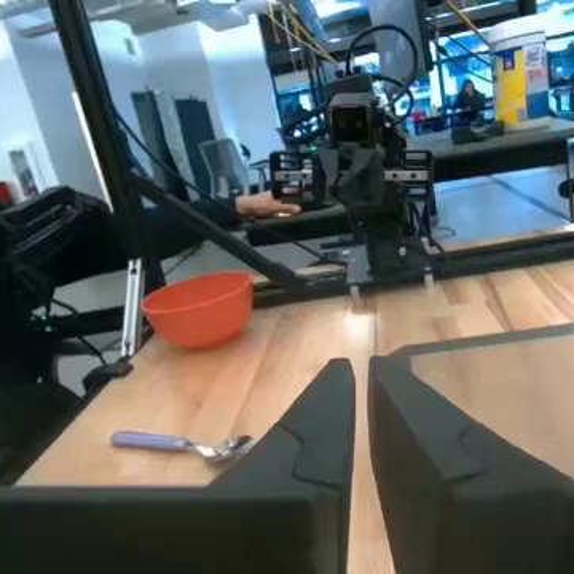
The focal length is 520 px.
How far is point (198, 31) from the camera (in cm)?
476.7
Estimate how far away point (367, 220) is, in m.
0.743
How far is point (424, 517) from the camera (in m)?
0.067
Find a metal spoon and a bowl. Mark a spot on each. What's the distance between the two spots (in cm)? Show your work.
Metal spoon: pixel (131, 439), depth ~ 48.5 cm
Bowl: pixel (198, 310), depth ~ 62.9 cm
Offset across the image ~ 12.0 cm
Depth offset = 62.9 - 48.5 = 14.4 cm
Straight-line distance = sqrt(offset across the image**2 + depth offset**2) = sqrt(12.0**2 + 14.4**2) = 18.7 cm
